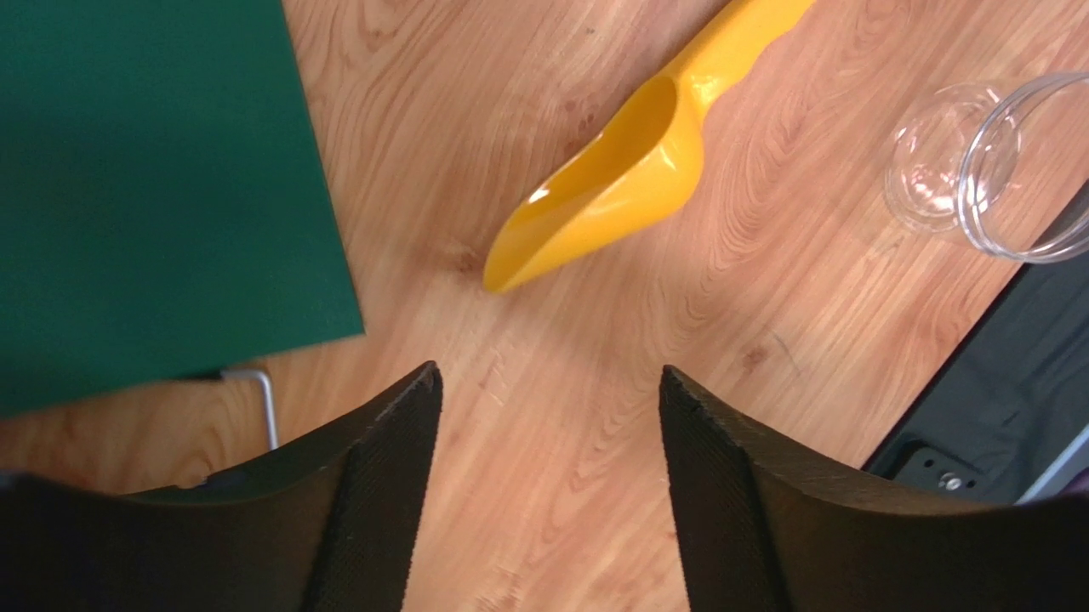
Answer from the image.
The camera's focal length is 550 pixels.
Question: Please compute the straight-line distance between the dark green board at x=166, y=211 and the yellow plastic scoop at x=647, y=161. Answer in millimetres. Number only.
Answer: 209

